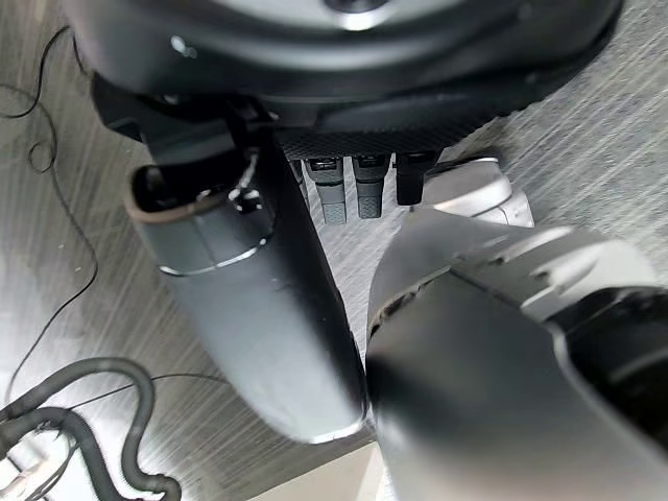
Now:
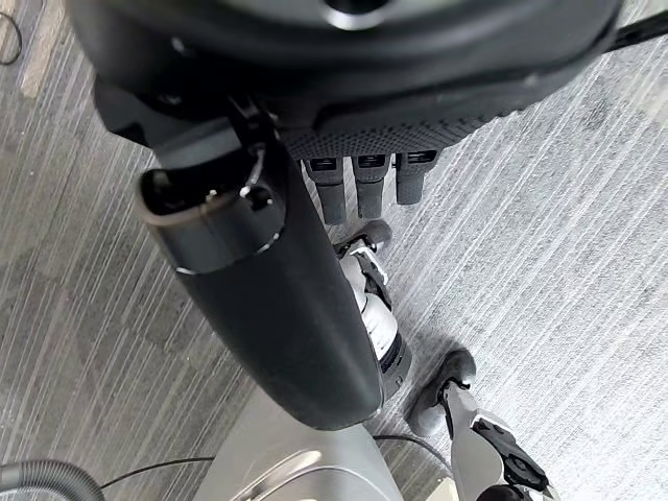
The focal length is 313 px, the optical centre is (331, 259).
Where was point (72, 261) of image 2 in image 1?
hidden
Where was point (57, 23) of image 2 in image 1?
hidden
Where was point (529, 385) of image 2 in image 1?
hidden
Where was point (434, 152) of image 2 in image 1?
on the gripper
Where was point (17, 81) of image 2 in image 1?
hidden
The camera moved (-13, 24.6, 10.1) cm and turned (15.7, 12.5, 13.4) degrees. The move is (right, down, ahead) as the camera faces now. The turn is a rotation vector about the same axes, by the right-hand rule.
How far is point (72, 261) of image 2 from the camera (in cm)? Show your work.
Same point in image 1: hidden, so can't triangulate
Estimated depth: about 68.9 cm
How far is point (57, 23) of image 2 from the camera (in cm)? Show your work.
Same point in image 1: hidden, so can't triangulate
Estimated depth: about 61.8 cm
